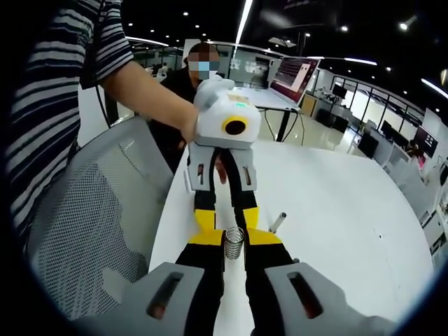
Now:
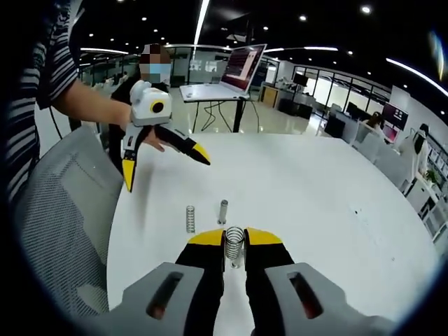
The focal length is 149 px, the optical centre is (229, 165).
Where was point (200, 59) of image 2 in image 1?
[240, 58]
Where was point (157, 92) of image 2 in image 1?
moved
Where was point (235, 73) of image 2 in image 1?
[286, 83]
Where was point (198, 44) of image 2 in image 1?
[239, 43]
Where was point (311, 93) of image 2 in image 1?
[348, 106]
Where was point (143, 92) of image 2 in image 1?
[215, 94]
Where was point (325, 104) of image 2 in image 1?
[361, 119]
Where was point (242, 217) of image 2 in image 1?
[289, 229]
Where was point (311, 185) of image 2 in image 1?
[347, 205]
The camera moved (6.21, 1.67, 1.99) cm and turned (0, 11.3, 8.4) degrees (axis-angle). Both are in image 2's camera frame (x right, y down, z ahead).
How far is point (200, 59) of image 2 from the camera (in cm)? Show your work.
Same point in image 1: (240, 58)
Lens distortion: too large to triangulate
Depth by eye ≈ 442.3 cm
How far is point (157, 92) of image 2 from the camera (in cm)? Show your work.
Same point in image 1: it moved, so can't triangulate
Depth by eye ≈ 21.5 cm
